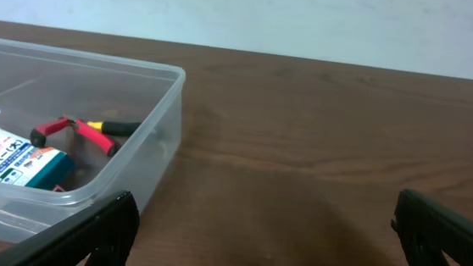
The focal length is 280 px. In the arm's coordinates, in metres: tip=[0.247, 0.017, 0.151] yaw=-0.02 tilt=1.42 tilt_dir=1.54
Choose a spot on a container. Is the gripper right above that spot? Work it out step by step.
Container: at (153, 130)
Where the gripper would land: below the image
Error right in the image ≈ -0.094 m
Error up in the image ≈ 0.137 m
Image right, in the arm's axes = (cos(yaw), sin(yaw)) = (cos(-0.02), sin(-0.02)) = (1.000, -0.020)
Image up, in the arm's axes = (-sin(yaw), cos(yaw)) = (0.020, 1.000)
Move = error right × image right + error up × image up = -0.094 × (1.000, -0.020) + 0.137 × (0.020, 1.000) = (-0.091, 0.139) m
New position = tip + move = (0.247, 0.017) + (-0.091, 0.139) = (0.156, 0.156) m
Length of the move = √((-0.091)² + 0.139²) = 0.166 m
Lined up (within 0.02 m)? 0.166 ≥ 0.02, so no
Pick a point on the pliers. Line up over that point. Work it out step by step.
Pliers: at (98, 138)
Where the gripper would land: below the image
Error right in the image ≈ -0.181 m
Error up in the image ≈ 0.185 m
Image right, in the arm's axes = (cos(yaw), sin(yaw)) = (cos(-0.02), sin(-0.02)) = (1.000, -0.020)
Image up, in the arm's axes = (-sin(yaw), cos(yaw)) = (0.020, 1.000)
Move = error right × image right + error up × image up = -0.181 × (1.000, -0.020) + 0.185 × (0.020, 1.000) = (-0.177, 0.189) m
New position = tip + move = (0.247, 0.017) + (-0.177, 0.189) = (0.070, 0.206) m
Length of the move = √((-0.177)² + 0.189²) = 0.259 m
Lined up already (within 0.02 m)? 0.259 ≥ 0.02, so no
